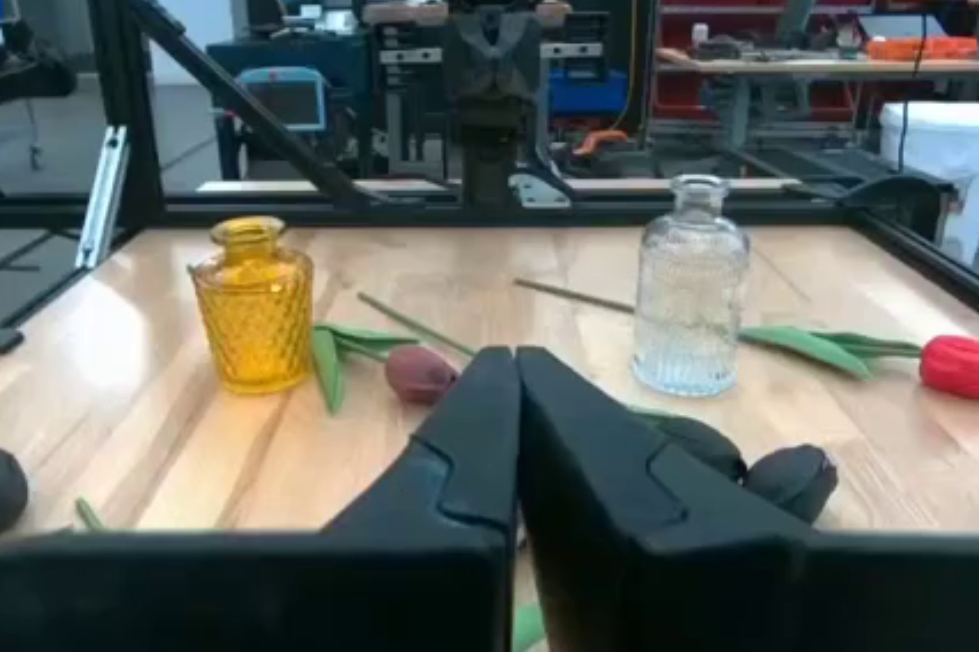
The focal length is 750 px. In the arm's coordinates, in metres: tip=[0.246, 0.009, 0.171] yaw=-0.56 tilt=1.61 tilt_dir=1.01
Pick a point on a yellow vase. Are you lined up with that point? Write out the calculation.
Yellow vase: pixel (251, 281)
Where the gripper would land if it went straight down: below the image
Offset right in the image ≈ -0.131 m
Offset up in the image ≈ 0.310 m
Image right, in the arm's axes = (cos(yaw), sin(yaw)) = (cos(-0.56), sin(-0.56)) = (0.847, -0.531)
Image up, in the arm's axes = (-sin(yaw), cos(yaw)) = (0.531, 0.847)
Move = offset right * image right + offset up * image up = -0.131 * (0.847, -0.531) + 0.310 * (0.531, 0.847) = (0.054, 0.332) m
Target = tip + move = (0.246, 0.009) + (0.054, 0.332) = (0.300, 0.341) m
Distance to move = sqrt(0.054^2 + 0.332^2) = 0.336 m
Lined up (within 0.02 m)? 0.336 >= 0.02, so no
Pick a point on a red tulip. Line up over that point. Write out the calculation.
Red tulip: pixel (966, 368)
Where the gripper would land if it went straight down: below the image
Offset right in the image ≈ 0.286 m
Offset up in the image ≈ 0.293 m
Image right, in the arm's axes = (cos(yaw), sin(yaw)) = (cos(-0.56), sin(-0.56)) = (0.847, -0.531)
Image up, in the arm's axes = (-sin(yaw), cos(yaw)) = (0.531, 0.847)
Move = offset right * image right + offset up * image up = 0.286 * (0.847, -0.531) + 0.293 * (0.531, 0.847) = (0.398, 0.096) m
Target = tip + move = (0.246, 0.009) + (0.398, 0.096) = (0.644, 0.105) m
Distance to move = sqrt(0.398^2 + 0.096^2) = 0.409 m
Lined up before the move (within 0.02 m)? 0.409 >= 0.02, so no
